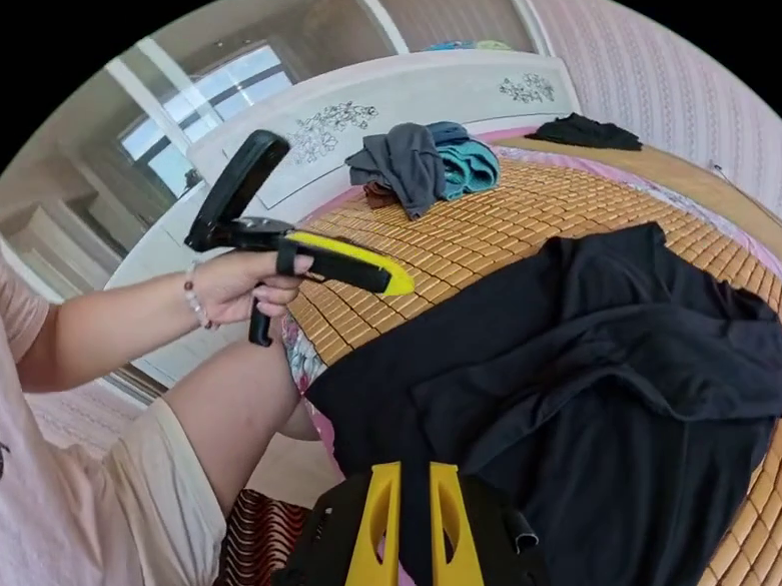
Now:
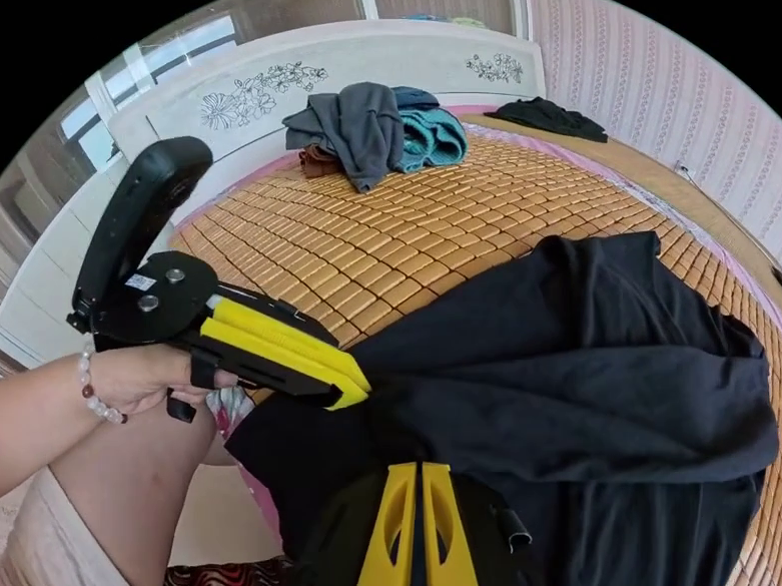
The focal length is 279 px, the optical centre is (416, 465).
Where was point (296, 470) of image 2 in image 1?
[351, 405]
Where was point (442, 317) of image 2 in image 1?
[461, 305]
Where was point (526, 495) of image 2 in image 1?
[511, 417]
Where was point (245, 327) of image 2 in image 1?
moved
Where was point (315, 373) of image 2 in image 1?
moved
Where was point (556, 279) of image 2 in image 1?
[553, 270]
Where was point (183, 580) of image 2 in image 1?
[253, 499]
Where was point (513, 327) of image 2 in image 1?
[512, 306]
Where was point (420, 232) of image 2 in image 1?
[454, 248]
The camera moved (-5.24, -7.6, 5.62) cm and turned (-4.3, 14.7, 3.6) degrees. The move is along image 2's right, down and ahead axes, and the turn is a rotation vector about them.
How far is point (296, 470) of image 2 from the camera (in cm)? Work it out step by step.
In image 1: (351, 405)
Lens distortion: small
With the camera's turn undone = (351, 405) rotated by (4.3, -14.7, -3.6) degrees = (262, 382)
Parallax in y = 382 - 470 = -88 px
Pixels from centre = 382 - 465 = -83 px
Depth = (focal length × move down - pixels from centre × move ahead) / parallax = (279 × (-7.6) - (-83) × 5.62) / (-88) = (-2120.4 - (-466.46)) / (-88) = -1653.94 / (-88) = 18.8 cm
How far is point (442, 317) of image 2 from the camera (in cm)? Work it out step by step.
In image 1: (461, 305)
Lens distortion: too large to triangulate
Depth ≈ 20.3 cm
